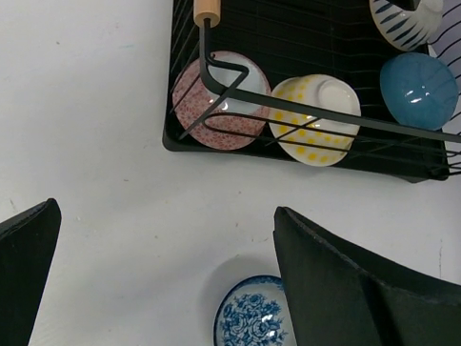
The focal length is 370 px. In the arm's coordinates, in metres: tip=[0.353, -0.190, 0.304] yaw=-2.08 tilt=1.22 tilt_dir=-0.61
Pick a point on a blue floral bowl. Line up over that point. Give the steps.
Blue floral bowl: pixel (254, 341)
Where the gripper would land: (103, 263)
Offset right in the image ≈ 0.177 m
Offset up in the image ≈ -0.082 m
Image right, in the arm's axes = (cos(yaw), sin(yaw)) = (cos(-2.08), sin(-2.08)) = (-0.487, -0.873)
Image up, in the arm's axes = (-sin(yaw), cos(yaw)) = (0.873, -0.487)
Move = offset right × image right + offset up × image up = 0.177 × (-0.487, -0.873) + (-0.082) × (0.873, -0.487) = (-0.158, -0.115) m
Target = tip + move = (0.353, -0.190) + (-0.158, -0.115) = (0.195, -0.305) m
Distance to move = √((-0.158)² + (-0.115)²) = 0.195 m
Already lined up (within 0.02 m)? 0.195 ≥ 0.02, so no
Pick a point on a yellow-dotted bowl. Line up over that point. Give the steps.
Yellow-dotted bowl: pixel (325, 91)
Where the gripper would land: (103, 263)
Offset right in the image ≈ 0.224 m
Offset up in the image ≈ 0.188 m
Image right, in the arm's axes = (cos(yaw), sin(yaw)) = (cos(-2.08), sin(-2.08)) = (-0.487, -0.873)
Image up, in the arm's axes = (-sin(yaw), cos(yaw)) = (0.873, -0.487)
Move = offset right × image right + offset up × image up = 0.224 × (-0.487, -0.873) + 0.188 × (0.873, -0.487) = (0.055, -0.287) m
Target = tip + move = (0.353, -0.190) + (0.055, -0.287) = (0.408, -0.477) m
Distance to move = √(0.055² + (-0.287)²) = 0.292 m
Already lined up (within 0.02 m)? 0.292 ≥ 0.02, so no
